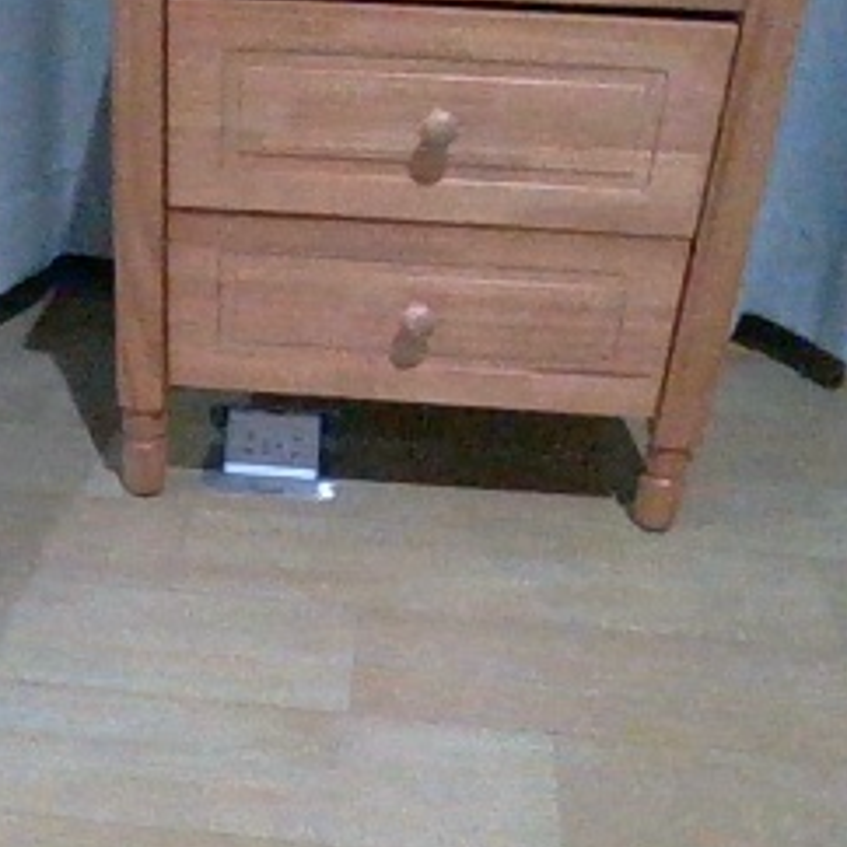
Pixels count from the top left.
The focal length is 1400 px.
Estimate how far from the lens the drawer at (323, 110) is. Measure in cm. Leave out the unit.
92.1
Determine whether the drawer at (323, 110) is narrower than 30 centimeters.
Yes
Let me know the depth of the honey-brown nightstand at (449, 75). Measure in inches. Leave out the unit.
35.4
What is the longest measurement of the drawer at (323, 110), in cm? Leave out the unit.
35.5
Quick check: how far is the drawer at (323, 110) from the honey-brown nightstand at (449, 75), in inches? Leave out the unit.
3.3
